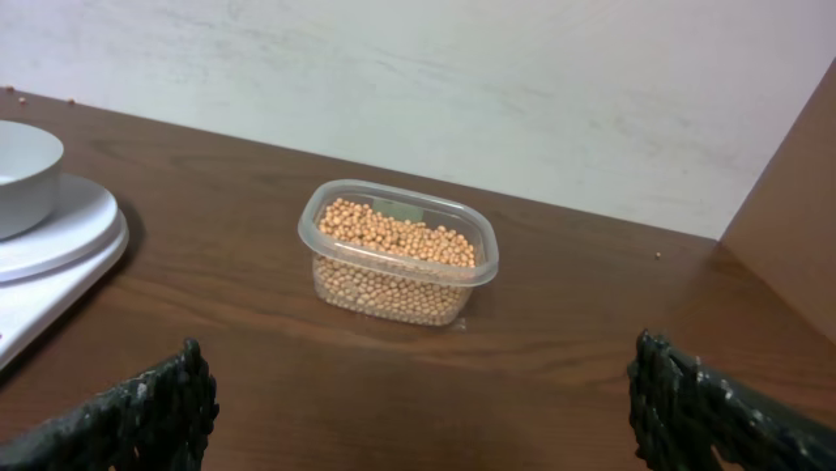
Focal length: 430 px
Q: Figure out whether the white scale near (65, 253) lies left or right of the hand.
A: left
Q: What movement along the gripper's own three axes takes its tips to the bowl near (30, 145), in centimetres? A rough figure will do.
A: left: 27 cm / up: 0 cm / forward: 22 cm
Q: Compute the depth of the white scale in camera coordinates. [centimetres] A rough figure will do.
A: 28 cm
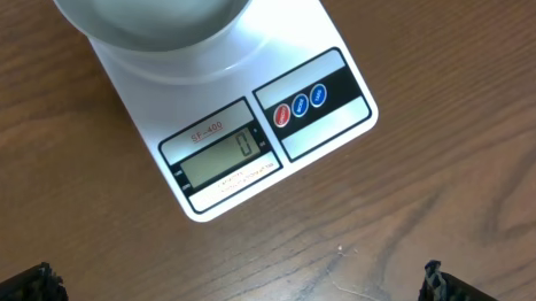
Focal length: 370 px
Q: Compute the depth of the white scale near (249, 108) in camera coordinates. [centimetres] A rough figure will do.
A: 25 cm
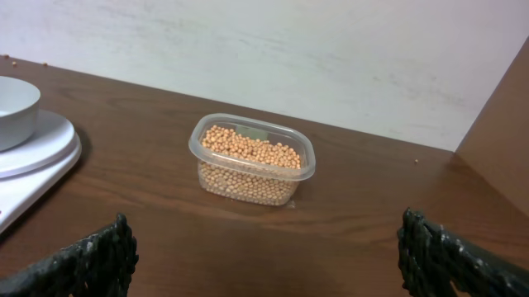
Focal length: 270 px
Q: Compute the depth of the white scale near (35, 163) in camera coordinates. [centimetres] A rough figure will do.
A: 28 cm
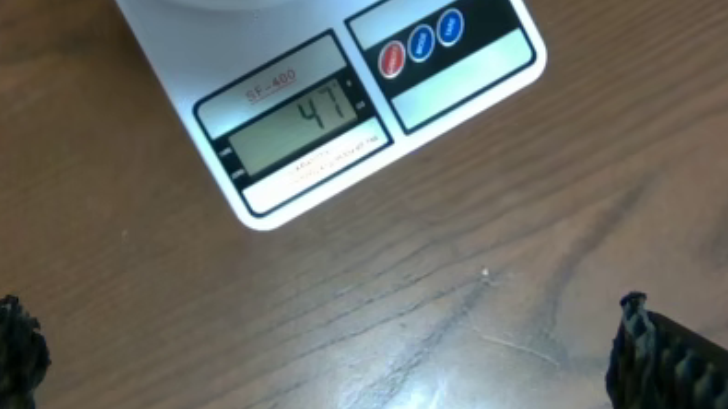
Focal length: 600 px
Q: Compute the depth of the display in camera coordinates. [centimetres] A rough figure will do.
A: 25 cm
